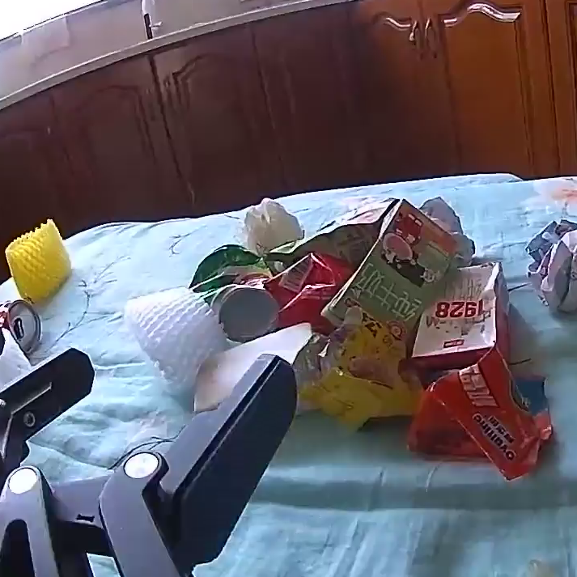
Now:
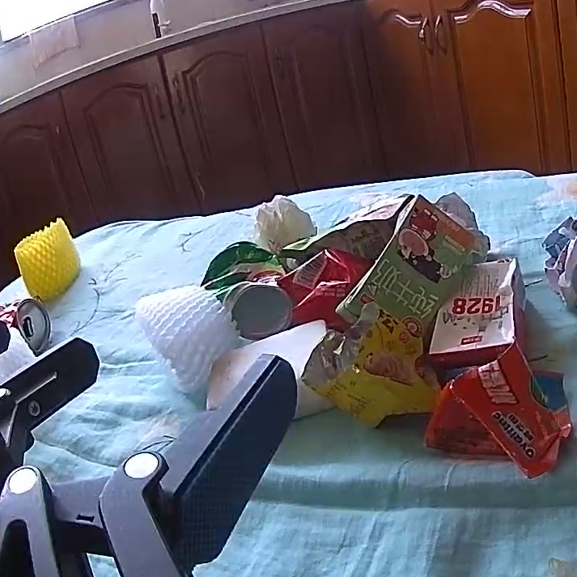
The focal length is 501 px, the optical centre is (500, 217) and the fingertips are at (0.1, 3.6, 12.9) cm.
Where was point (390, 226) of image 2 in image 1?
[375, 231]
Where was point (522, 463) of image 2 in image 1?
[501, 465]
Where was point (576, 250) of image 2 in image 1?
[559, 255]
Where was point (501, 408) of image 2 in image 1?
[482, 411]
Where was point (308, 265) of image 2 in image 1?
[295, 269]
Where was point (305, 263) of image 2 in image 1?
[291, 266]
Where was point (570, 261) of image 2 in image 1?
[553, 266]
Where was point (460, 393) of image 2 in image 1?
[441, 396]
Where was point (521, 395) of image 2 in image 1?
[502, 398]
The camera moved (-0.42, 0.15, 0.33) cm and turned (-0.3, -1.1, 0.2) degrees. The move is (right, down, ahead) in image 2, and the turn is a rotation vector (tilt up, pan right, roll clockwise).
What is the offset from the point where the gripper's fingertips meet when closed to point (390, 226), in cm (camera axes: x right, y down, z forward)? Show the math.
Same point in image 1: (375, 231)
Lens distortion: small
Corrected for the turn = (375, 231) rotated by (0.3, 1.1, -0.2) degrees = (385, 229)
Disparity in x = 385 - 390 = -5 px, too small to triangulate
Depth by eye ≈ 32.6 cm
Right of the camera ≈ -7.3 cm
Down from the camera ≈ 0.7 cm
Offset = (right, down, depth) - fingertips = (-7.3, 0.7, 32.6) - (0.1, 3.6, 12.9) = (-7.4, -2.9, 19.7) cm
Between the fingers? no
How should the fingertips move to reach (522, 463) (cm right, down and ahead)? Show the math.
Same point in image 1: (501, 465)
Lens distortion: significant, but it mostly cancels in the depth
Corrected for the turn = (501, 465) rotated by (0.3, 1.1, -0.2) degrees = (511, 462)
Disparity in x = 511 - 522 = -11 px
Pixels from centre = 511 - 500 = 11 px
Depth = (focal length · move right - pixels from centre · move ahead) / disparity = (501 · (-0.42) - 11 · 0.33) / (-11) = (-210.42 - 3.63) / (-11) = -214.05 / (-11) = 19.5 cm
Right of the camera ≈ 0.9 cm
Down from the camera ≈ 10.5 cm
Offset = (right, down, depth) - fingertips = (0.9, 10.5, 19.5) - (0.1, 3.6, 12.9) = (0.8, 6.9, 6.6) cm
Between the fingers? no
